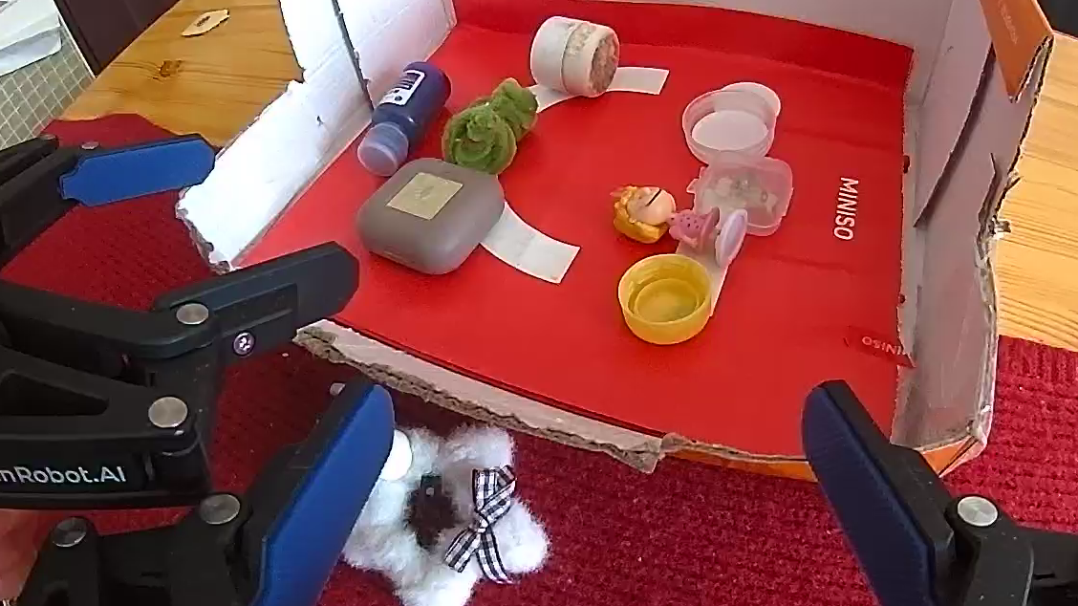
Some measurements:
**Question:** Quick check: width of the small round yellow plastic lid?
[a] 0.050m
[b] 0.030m
[c] 0.137m
[d] 0.083m
**Answer:** [b] 0.030m

**Question:** Next, the distance between the small round yellow plastic lid seen at (664, 292) and the white fluffy plush toy seen at (446, 521).
[a] 0.066m
[b] 0.102m
**Answer:** [b] 0.102m

**Question:** Depth check: which is nearer the camera, the white fluffy plush toy or the small round yellow plastic lid?
[a] the white fluffy plush toy
[b] the small round yellow plastic lid
**Answer:** [a] the white fluffy plush toy

